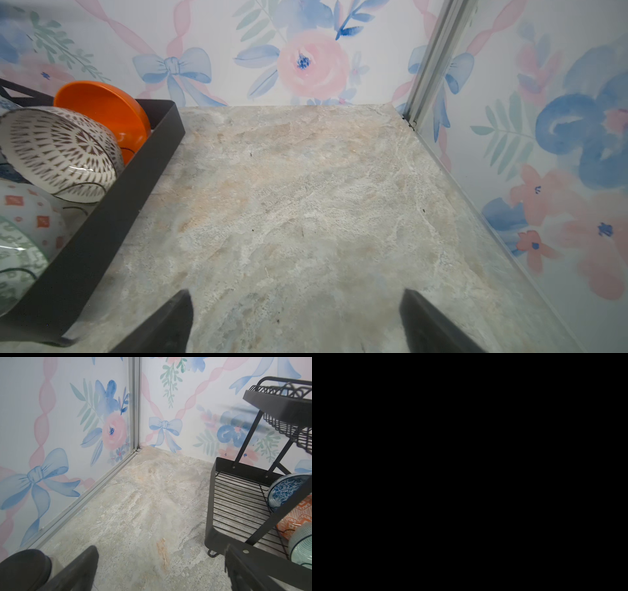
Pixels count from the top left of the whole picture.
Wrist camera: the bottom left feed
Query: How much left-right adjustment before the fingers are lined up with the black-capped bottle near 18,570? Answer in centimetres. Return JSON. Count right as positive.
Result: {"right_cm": -12.9}
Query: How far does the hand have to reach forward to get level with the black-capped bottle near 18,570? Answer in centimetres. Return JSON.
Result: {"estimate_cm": 1.0}
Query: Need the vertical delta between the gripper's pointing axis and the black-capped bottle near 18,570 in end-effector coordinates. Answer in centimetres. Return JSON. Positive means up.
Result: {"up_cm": -3.5}
